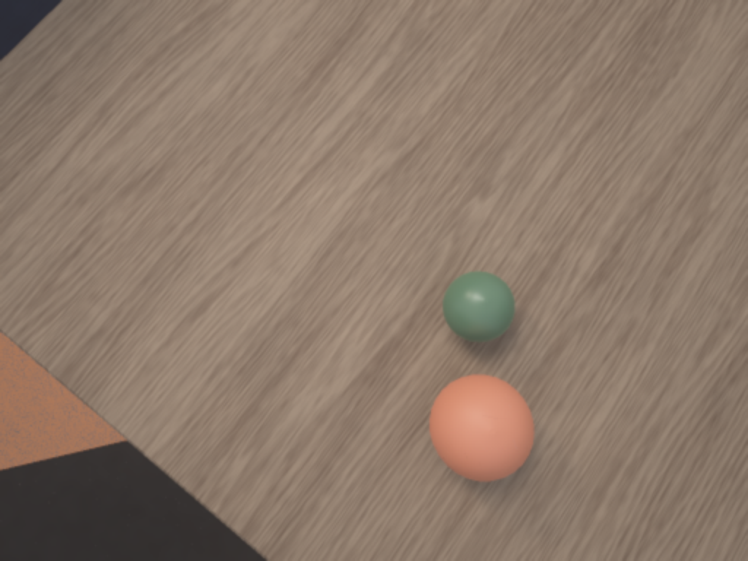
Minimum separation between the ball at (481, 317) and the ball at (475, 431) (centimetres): 1.9 centimetres
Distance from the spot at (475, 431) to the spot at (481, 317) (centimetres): 6.2 centimetres
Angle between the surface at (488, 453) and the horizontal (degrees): 24°
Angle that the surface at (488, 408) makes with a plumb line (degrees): 66°
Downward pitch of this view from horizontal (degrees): 78°
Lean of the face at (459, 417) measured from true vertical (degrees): 53°
